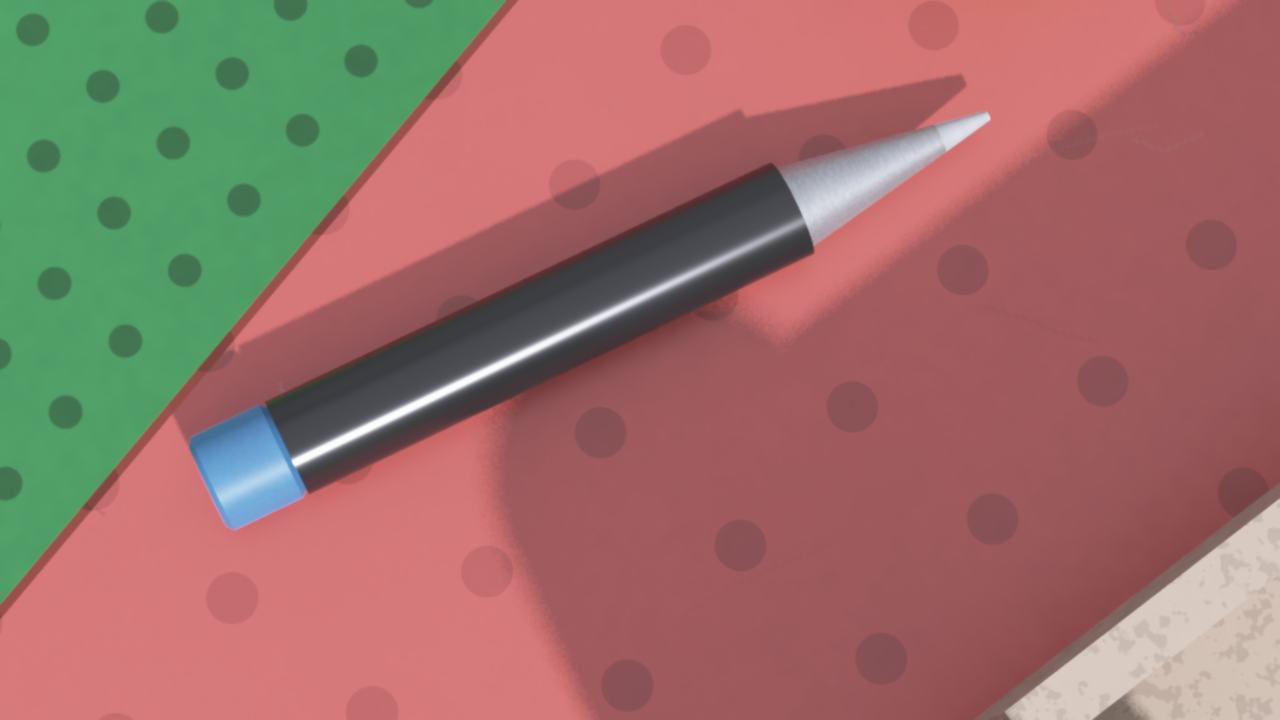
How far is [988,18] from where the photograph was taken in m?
0.653

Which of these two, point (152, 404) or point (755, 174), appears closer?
point (755, 174)

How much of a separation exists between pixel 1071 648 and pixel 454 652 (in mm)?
102

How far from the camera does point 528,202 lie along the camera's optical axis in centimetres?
64.7

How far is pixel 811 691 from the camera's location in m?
0.636

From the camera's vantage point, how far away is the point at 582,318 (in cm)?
62.8

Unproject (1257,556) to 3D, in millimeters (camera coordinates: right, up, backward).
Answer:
(91, -29, -566)

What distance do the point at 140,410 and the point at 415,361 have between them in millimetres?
726

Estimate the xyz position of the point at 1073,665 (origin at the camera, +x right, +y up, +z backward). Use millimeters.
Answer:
(63, -45, -563)

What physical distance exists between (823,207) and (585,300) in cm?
4.2

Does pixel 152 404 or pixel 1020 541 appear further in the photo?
pixel 152 404

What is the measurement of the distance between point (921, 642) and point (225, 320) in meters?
0.734

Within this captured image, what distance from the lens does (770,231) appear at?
0.631 m

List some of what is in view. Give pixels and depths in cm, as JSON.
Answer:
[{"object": "marker", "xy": [549, 323], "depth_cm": 62.7}]

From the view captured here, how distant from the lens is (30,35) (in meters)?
1.357

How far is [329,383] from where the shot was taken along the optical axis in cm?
62.7

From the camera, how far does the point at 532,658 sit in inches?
25.04
